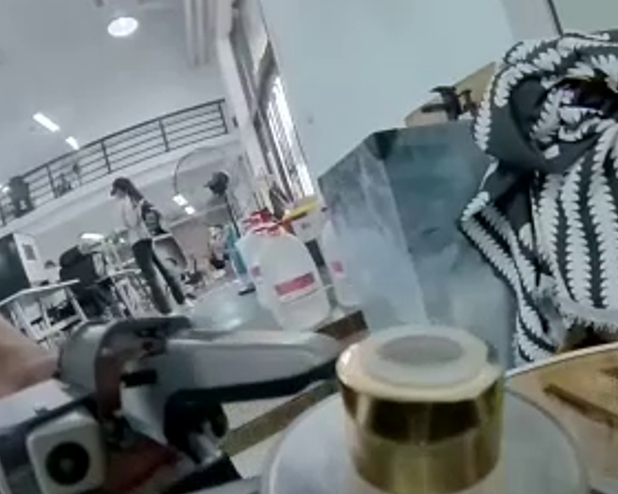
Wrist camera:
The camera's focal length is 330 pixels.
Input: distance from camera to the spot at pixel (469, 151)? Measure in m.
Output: 0.79 m
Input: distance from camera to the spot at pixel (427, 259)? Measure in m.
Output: 0.77 m
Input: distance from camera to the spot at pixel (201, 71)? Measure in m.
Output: 7.37 m
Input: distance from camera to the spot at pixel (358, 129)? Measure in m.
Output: 2.08 m
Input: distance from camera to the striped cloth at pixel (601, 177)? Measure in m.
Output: 0.44 m
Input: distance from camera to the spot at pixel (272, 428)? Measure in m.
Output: 1.17 m
